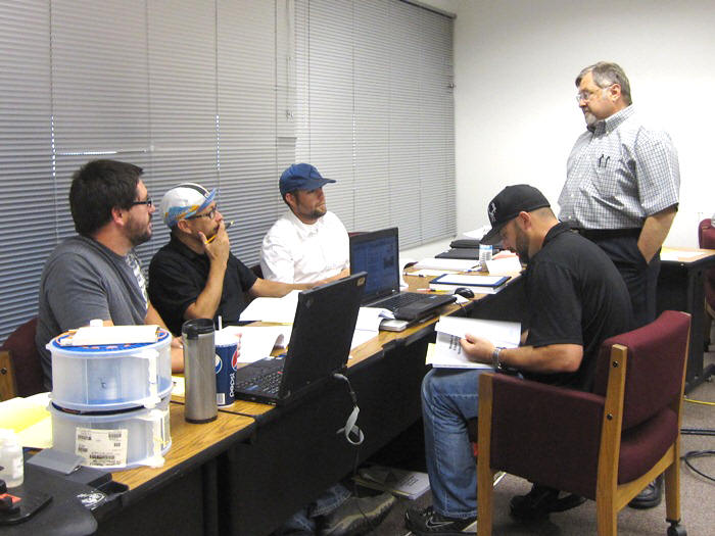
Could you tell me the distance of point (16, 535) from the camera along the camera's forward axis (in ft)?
3.47

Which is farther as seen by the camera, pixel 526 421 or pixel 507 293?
pixel 507 293

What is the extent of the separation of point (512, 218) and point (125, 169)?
1246 millimetres

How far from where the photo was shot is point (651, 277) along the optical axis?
10.9 ft

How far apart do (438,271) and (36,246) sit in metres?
1.98

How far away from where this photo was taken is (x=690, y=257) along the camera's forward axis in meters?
3.93

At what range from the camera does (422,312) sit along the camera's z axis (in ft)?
8.66

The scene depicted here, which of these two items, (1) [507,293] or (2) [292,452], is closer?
(2) [292,452]

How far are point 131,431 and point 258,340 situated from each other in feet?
2.78

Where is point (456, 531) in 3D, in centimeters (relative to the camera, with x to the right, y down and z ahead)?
(33, 87, 235)

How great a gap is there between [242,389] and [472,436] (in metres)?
0.89

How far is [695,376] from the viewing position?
400 cm

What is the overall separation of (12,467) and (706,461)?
286 cm

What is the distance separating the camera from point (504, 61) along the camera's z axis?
227 inches

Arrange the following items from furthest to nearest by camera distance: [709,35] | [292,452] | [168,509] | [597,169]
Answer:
[709,35], [597,169], [292,452], [168,509]

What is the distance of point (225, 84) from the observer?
3617 mm

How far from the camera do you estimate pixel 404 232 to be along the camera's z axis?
17.6 ft

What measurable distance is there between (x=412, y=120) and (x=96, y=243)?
11.8 feet

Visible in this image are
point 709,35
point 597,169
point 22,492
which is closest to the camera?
point 22,492

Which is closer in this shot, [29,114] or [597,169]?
[29,114]

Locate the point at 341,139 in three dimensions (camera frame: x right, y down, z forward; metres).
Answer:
(-0.10, -0.83, 4.59)

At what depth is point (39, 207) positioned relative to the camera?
8.98 ft

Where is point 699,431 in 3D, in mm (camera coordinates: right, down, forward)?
(1621, 776, 3369)
